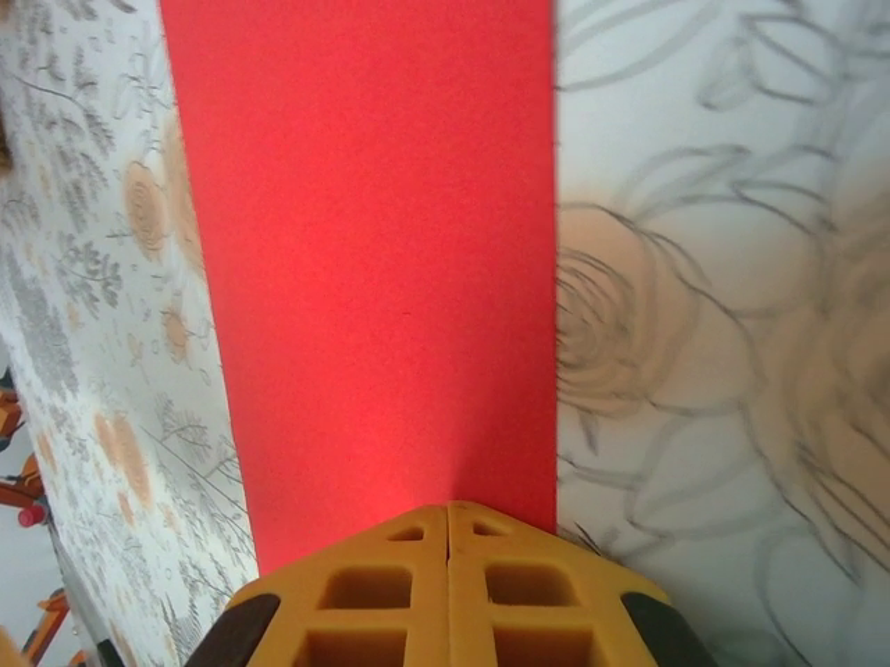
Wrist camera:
The separation between the fingertips and the red paper sheet near (369, 139) measures 6.6 cm.
